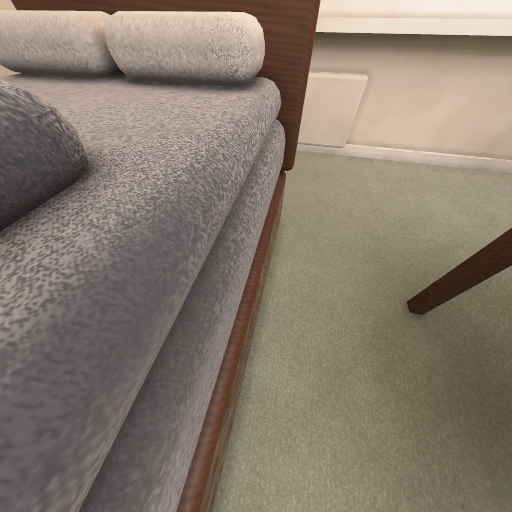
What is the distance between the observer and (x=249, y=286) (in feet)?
1.886

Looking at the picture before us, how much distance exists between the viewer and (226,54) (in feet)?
1.597

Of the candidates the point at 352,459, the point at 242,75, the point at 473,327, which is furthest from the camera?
the point at 473,327

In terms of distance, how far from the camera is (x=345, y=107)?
62.77 inches

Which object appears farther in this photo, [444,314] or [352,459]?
[444,314]

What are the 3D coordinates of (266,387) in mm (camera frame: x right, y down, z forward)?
(39, 485, 707)

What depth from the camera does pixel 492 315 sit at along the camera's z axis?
2.895 feet

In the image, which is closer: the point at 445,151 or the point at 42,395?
the point at 42,395

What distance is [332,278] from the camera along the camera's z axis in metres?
1.002

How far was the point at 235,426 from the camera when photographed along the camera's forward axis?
639 millimetres

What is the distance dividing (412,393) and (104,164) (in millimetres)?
1096

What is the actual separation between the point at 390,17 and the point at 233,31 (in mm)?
1562

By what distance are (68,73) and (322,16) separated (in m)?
1.618

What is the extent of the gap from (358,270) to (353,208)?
21.79 inches

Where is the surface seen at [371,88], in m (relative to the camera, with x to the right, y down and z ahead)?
(0.923, -1.339, 1.531)

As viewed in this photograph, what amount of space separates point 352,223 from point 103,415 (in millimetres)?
1395

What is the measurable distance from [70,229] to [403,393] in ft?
3.374

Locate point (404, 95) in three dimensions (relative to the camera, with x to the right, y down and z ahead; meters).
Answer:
(1.178, -1.273, 1.519)

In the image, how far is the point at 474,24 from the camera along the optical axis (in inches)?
43.38

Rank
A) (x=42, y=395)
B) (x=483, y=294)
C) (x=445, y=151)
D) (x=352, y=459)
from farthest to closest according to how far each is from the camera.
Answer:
(x=445, y=151), (x=483, y=294), (x=352, y=459), (x=42, y=395)

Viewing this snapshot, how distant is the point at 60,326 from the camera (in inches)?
5.51

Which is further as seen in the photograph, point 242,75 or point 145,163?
point 242,75

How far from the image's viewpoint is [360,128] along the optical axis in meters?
1.743
